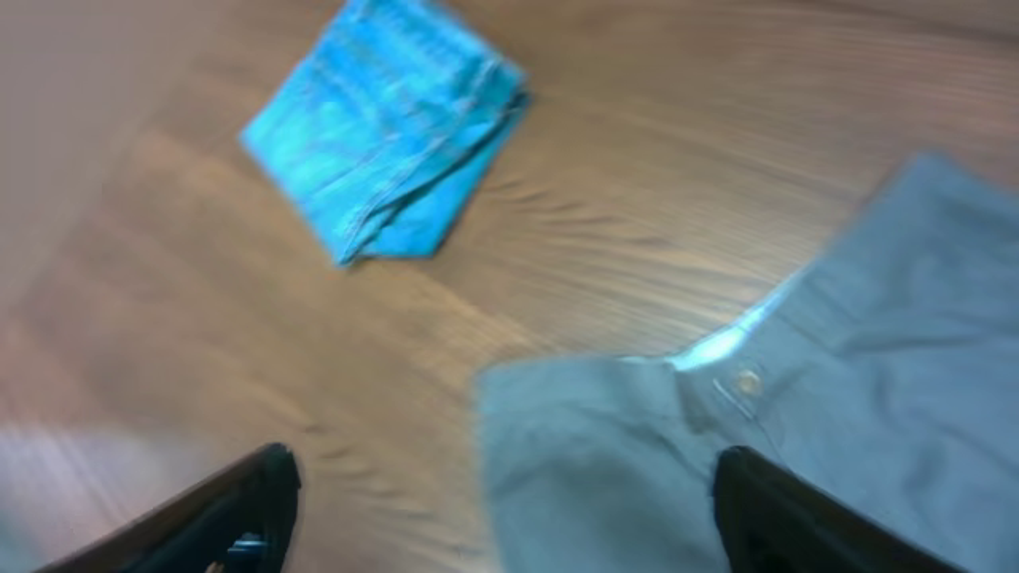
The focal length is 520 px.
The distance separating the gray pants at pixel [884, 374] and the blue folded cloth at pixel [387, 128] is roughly 44.9 cm.
